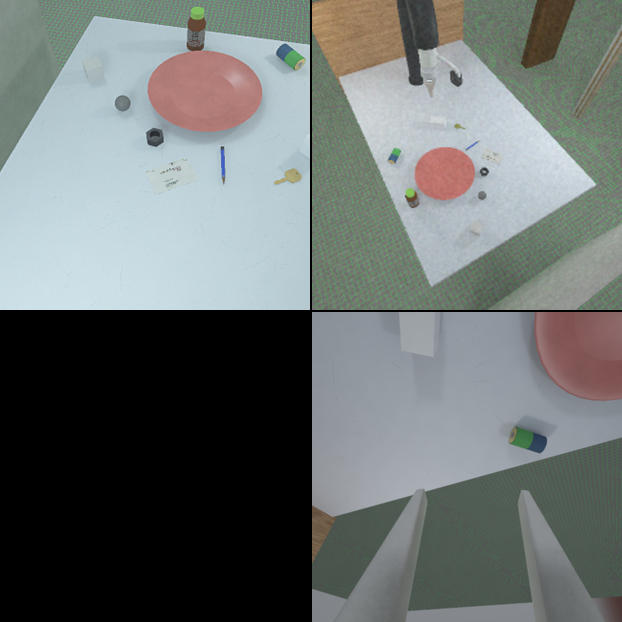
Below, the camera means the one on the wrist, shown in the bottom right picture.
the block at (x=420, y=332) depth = 26cm
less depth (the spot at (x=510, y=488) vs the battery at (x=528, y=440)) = the battery at (x=528, y=440)
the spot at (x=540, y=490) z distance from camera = 157cm
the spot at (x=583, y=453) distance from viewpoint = 129cm
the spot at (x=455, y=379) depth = 34cm
